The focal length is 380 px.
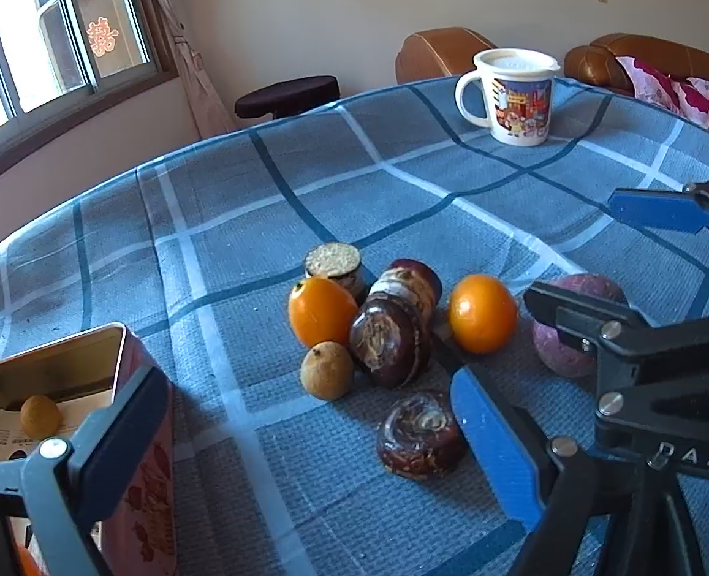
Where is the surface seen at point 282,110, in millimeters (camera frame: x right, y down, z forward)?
(-365, -935, 1793)

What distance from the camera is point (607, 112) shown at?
33.3cm

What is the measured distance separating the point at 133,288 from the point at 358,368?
201 mm

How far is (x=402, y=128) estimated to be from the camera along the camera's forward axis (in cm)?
38.7

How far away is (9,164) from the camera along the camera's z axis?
30.48 inches

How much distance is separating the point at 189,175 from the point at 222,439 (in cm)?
27.1

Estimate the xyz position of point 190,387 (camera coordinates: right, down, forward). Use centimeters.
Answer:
(-8.7, 5.5, 18.5)

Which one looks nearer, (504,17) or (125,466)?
(125,466)

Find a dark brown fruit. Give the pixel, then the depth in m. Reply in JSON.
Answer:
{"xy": [421, 433], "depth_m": 0.131}

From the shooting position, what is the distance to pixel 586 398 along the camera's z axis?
14.7 centimetres

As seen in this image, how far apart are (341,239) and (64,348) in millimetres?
205

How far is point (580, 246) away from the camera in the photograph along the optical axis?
0.228 m

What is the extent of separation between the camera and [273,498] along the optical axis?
135 millimetres

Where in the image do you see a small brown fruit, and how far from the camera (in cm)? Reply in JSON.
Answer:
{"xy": [325, 369], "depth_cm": 16.4}

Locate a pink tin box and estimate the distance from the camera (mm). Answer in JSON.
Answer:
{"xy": [73, 366], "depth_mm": 169}

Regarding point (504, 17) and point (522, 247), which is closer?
point (522, 247)

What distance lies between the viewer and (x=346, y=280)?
0.672 ft

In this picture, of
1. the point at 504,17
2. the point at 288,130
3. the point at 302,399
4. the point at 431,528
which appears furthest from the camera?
the point at 504,17

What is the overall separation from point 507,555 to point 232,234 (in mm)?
292

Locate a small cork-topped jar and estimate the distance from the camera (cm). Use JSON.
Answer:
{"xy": [332, 266], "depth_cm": 20.9}

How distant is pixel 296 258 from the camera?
269mm
